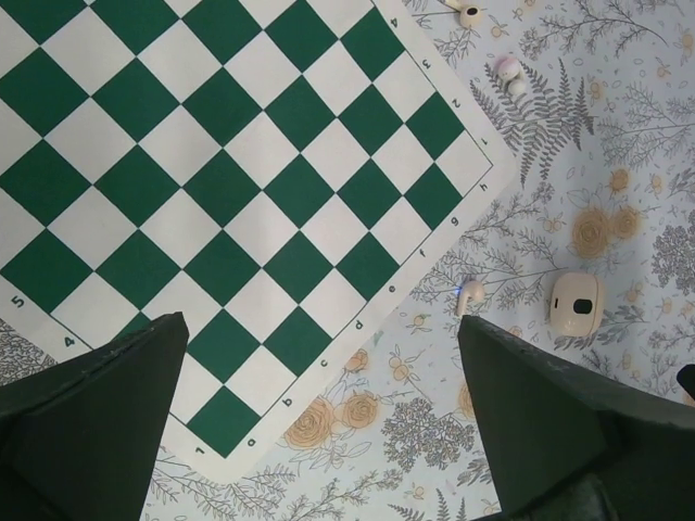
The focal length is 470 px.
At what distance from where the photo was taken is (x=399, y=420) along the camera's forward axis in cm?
36.4

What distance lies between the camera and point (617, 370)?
44.0 centimetres

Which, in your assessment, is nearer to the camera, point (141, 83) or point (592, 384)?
point (592, 384)

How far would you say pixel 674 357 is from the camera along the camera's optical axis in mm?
465

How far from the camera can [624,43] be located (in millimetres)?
414

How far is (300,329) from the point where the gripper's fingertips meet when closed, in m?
0.18

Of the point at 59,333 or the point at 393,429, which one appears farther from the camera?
the point at 393,429

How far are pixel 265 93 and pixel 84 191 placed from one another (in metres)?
0.13

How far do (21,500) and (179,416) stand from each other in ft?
0.83

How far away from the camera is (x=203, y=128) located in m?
0.30

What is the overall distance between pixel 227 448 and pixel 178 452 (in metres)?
0.03

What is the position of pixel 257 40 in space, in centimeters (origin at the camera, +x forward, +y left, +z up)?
(30.5, 5.9, 14.5)

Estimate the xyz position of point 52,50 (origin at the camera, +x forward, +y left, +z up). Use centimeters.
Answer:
(26.5, 17.3, 12.3)

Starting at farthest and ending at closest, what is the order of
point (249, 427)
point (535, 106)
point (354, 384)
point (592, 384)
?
point (535, 106) → point (354, 384) → point (249, 427) → point (592, 384)

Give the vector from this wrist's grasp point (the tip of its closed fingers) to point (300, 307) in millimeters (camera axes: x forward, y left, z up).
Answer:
(180, 25, -13)

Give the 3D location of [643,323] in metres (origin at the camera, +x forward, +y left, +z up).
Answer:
(0.447, -0.278, -0.060)

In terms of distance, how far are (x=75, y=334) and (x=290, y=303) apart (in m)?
0.14

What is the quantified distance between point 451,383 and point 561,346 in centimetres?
11.3

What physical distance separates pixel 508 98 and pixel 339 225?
17.5cm

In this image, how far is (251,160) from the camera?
309 millimetres

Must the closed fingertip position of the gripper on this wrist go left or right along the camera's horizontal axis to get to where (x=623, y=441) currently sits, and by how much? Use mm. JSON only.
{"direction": "right", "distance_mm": 49}

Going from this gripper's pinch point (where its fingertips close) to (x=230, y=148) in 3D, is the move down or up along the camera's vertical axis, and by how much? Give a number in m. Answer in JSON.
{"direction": "up", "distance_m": 0.094}

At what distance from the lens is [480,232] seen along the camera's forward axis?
14.85 inches

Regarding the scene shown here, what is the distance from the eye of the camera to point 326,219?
33.0 centimetres

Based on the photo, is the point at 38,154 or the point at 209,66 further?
the point at 209,66

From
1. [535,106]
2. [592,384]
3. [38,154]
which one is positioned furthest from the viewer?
[535,106]

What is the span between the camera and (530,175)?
390 mm
